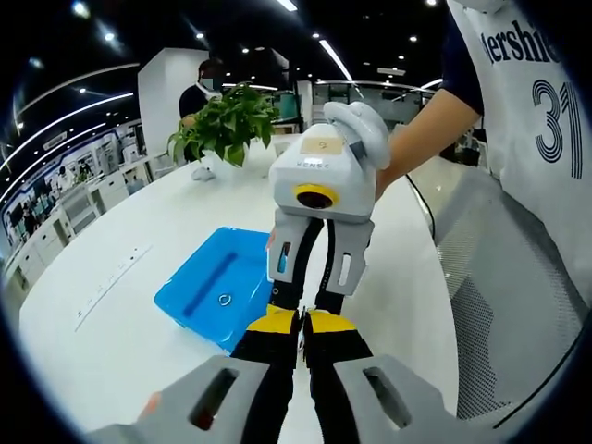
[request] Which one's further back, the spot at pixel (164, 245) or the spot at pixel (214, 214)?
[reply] Ranking the spot at pixel (164, 245) and the spot at pixel (214, 214) by depth, the farther comes out as the spot at pixel (214, 214).
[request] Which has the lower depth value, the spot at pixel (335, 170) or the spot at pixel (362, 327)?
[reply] Depth-wise, of the spot at pixel (335, 170) and the spot at pixel (362, 327), the nearer is the spot at pixel (335, 170).
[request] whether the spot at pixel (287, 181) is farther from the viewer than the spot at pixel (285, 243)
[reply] no
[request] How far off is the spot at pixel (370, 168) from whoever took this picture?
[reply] The camera is separated from the spot at pixel (370, 168) by 125 mm.
